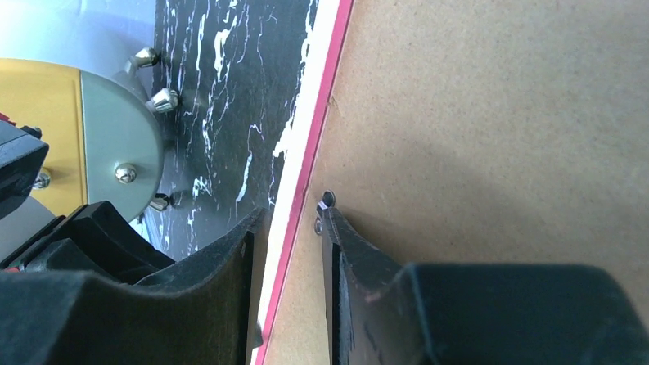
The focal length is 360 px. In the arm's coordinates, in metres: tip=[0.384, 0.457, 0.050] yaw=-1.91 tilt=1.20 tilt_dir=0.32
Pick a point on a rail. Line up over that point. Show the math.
Rail: at (317, 102)
Going straight down, the gripper lands at: (328, 210)
Gap right in the image ~ -0.004 m
Gap up in the image ~ 0.048 m
Image right, in the arm's axes = (cos(yaw), sin(yaw)) = (cos(-1.91), sin(-1.91)) = (-0.333, -0.943)
Image up, in the arm's axes = (-sin(yaw), cos(yaw)) = (0.943, -0.333)
Move = gap right * image right + gap up * image up = -0.004 * (-0.333, -0.943) + 0.048 * (0.943, -0.333) = (0.047, -0.012) m
New position = tip + move = (0.384, 0.457) + (0.047, -0.012) = (0.431, 0.445) m
Length of the move = sqrt(0.047**2 + (-0.012)**2) = 0.049 m
Already lined up (within 0.02 m)? 0.049 >= 0.02, so no
